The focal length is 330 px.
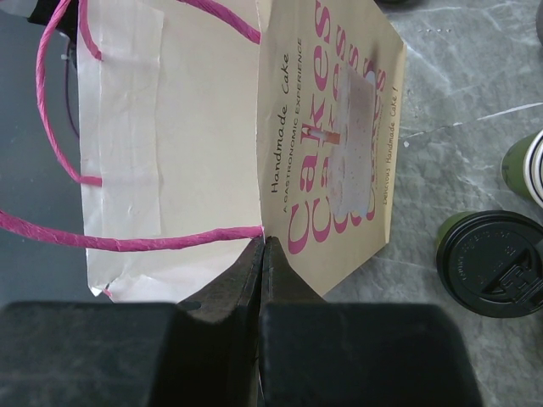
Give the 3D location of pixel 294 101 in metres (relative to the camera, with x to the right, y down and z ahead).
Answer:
(0.008, -0.046, 0.151)

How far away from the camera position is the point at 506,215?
26.6 cm

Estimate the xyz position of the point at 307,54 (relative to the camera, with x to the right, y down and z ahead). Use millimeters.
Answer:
(14, -69, 155)

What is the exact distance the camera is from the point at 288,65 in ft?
0.465

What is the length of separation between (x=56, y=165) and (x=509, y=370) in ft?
2.299

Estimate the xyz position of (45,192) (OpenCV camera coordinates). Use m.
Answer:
(-0.395, -0.015, 0.561)

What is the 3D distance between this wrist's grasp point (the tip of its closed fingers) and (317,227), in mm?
49

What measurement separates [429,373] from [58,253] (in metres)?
0.669

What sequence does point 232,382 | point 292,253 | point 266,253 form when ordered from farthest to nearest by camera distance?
1. point 292,253
2. point 266,253
3. point 232,382

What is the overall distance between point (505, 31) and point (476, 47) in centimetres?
2.9

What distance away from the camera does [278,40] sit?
13.2 centimetres

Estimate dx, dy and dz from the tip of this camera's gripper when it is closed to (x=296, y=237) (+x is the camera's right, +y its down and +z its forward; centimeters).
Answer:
(1.5, 0.0, 1.8)

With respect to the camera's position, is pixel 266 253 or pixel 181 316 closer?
pixel 181 316

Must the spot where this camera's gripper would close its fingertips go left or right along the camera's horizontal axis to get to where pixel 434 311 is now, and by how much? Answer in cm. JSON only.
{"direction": "right", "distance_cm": 2.1}

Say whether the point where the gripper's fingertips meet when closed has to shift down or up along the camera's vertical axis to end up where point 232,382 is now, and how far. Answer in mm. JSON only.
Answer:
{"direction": "down", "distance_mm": 17}

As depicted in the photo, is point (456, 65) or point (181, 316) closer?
point (181, 316)

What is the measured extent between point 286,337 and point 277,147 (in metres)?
0.118

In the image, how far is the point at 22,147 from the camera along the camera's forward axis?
0.569 meters

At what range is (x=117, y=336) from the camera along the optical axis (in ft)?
0.105

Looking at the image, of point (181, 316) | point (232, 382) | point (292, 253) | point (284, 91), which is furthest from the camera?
point (292, 253)

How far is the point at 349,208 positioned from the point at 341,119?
0.062m

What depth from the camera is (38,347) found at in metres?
0.031

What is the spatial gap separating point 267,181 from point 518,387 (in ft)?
1.396

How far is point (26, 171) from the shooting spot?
57.0 centimetres

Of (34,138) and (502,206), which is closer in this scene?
(502,206)

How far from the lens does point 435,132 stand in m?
0.375

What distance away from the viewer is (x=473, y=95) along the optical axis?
0.360m
